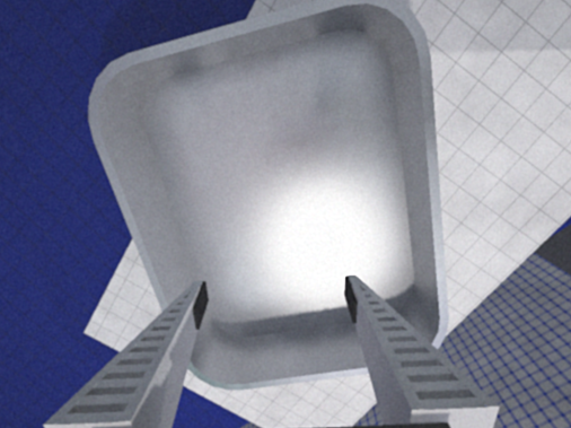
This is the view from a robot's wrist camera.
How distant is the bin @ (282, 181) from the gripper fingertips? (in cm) 17.3
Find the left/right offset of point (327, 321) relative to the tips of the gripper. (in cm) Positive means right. 5.8
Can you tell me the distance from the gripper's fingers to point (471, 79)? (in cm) 26.3
